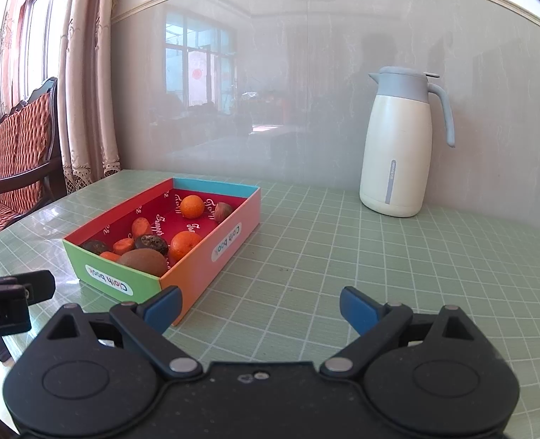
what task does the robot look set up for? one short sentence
It looks set up for picking or placing items on a tabletop, though nothing is being gripped yet.
Going by depth from the camera, is the box located at (x=204, y=249) the nearer one relative to the white thermos jug located at (x=399, y=146)? (Y/N)
Y
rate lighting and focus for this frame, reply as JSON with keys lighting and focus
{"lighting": "bright", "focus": "sharp"}
Find the real distance, not the image one, between the surface at (x=238, y=178) and the kiwi located at (x=143, y=262). (Unit: meters)
0.401 metres
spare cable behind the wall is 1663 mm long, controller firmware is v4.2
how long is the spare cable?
1663 mm
depth from camera for the kiwi located at (x=143, y=262)
(Unit: meters)
0.237 metres
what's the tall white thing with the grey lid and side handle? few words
a thermos jug
distance from camera to the surface at (x=75, y=97)? (Unit: meters)
0.573 metres
